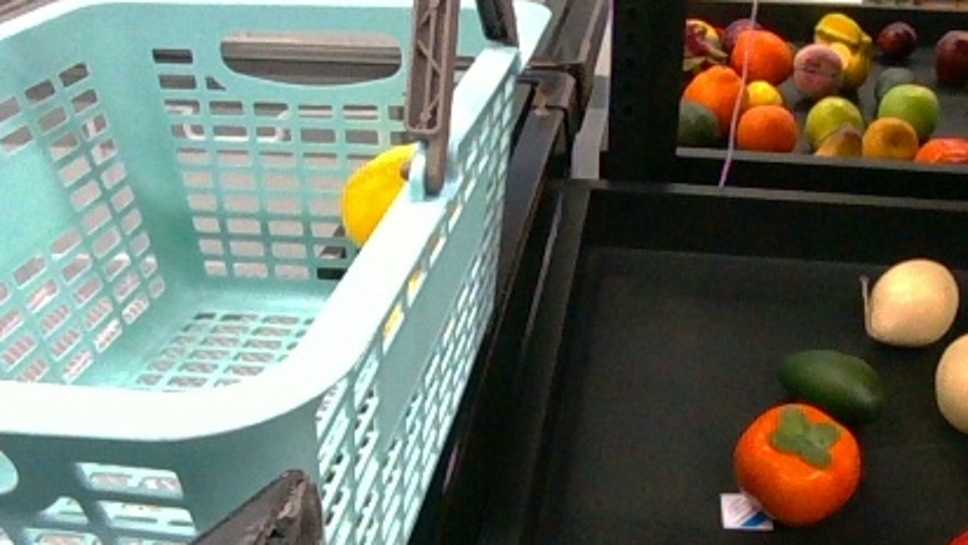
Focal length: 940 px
[request] 4cm of clearance, enough for the persimmon? Write 1 for yes and 0 for no.
[reply] 0
[request] What's the depth of the teal basket in this frame? Use centimeters. Just the number.
[reply] 56.1
[request] Estimate depth: the persimmon. Use centimeters. Just the number.
[reply] 63.4
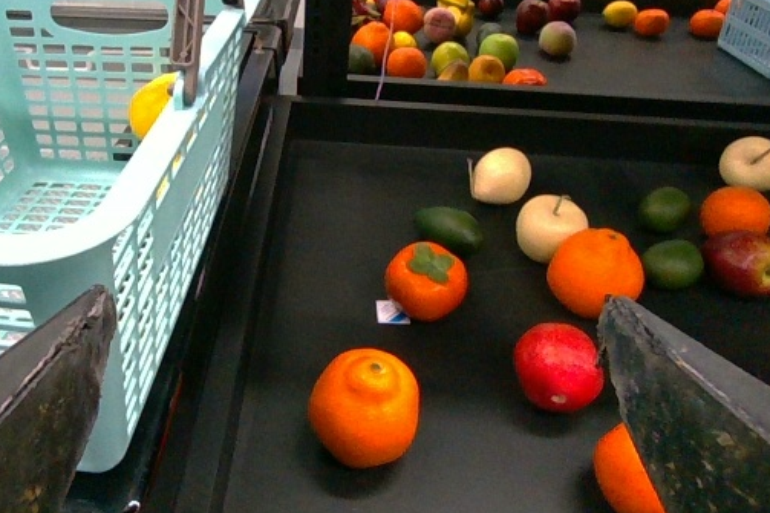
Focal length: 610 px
[request] What's the depth of the orange in this frame? Use centimeters. Just the number.
[reply] 47.3
